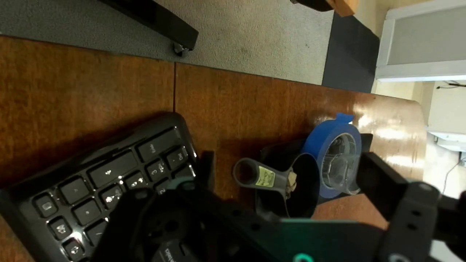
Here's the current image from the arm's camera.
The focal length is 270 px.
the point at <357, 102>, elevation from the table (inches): 0.0
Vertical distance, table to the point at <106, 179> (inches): 0.8
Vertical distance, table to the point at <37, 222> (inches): 0.8
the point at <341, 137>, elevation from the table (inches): 1.6
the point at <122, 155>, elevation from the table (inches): 0.8
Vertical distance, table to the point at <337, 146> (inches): 1.5
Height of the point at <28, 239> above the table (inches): 0.7
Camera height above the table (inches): 8.9
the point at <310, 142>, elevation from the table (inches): 0.9
